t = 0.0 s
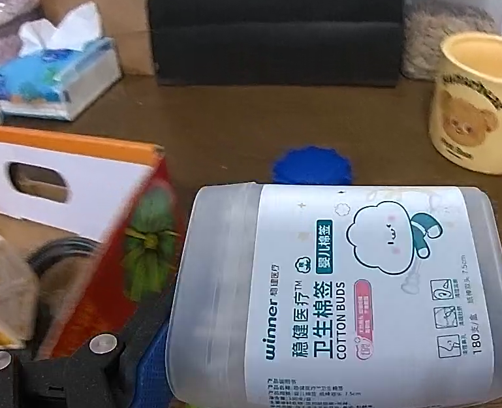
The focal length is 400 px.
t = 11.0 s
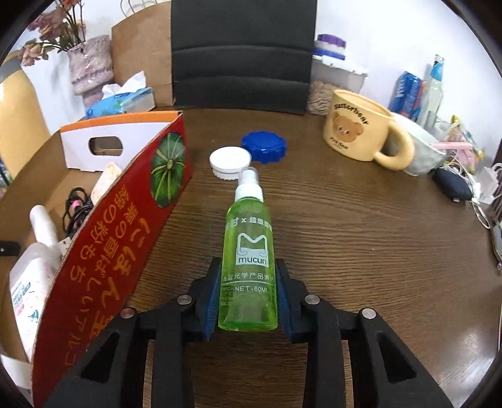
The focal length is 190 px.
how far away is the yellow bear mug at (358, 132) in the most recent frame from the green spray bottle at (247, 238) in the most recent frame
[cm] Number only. 20.3
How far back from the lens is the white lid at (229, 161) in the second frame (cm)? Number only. 18.1
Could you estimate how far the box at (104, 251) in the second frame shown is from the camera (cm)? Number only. 7.9
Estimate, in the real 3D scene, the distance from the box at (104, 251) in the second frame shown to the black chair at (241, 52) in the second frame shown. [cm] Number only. 33.6
